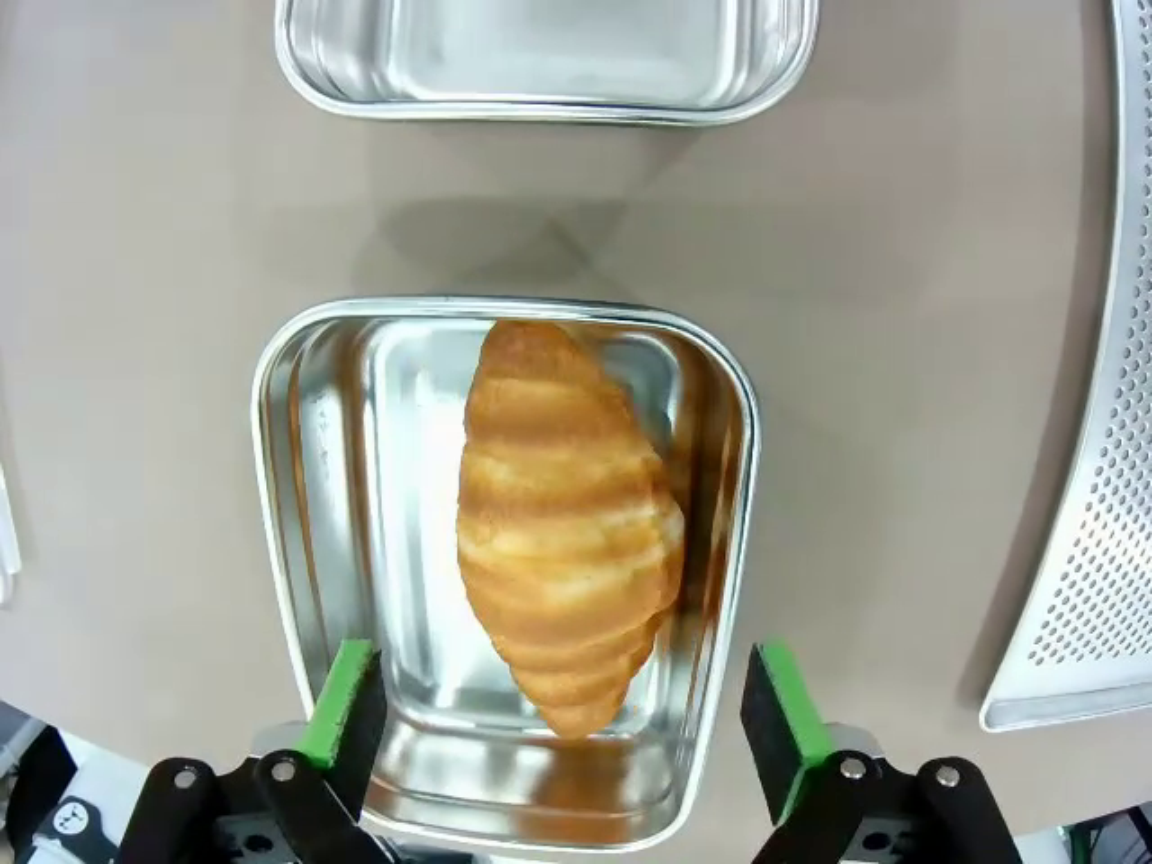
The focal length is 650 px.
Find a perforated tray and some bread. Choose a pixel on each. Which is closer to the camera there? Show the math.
Perforated tray: pixel (1077, 661), depth ~ 23.0 cm
Bread: pixel (569, 522), depth ~ 17.4 cm
Comparison: 17.4 < 23.0
Closer to the camera: bread
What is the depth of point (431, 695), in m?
0.243
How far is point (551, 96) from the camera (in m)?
0.171
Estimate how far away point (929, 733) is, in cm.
25.1
